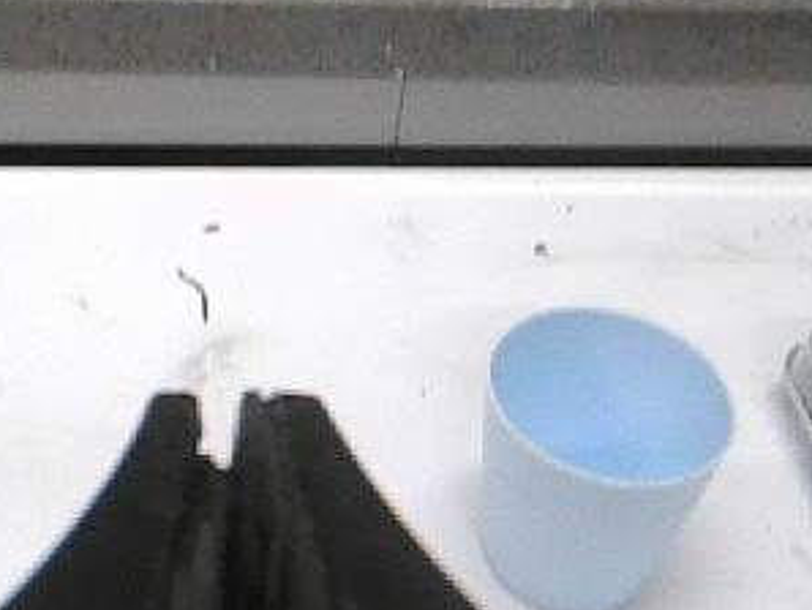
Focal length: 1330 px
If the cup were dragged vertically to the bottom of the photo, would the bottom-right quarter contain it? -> Yes.
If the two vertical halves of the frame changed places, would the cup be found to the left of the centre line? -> Yes.
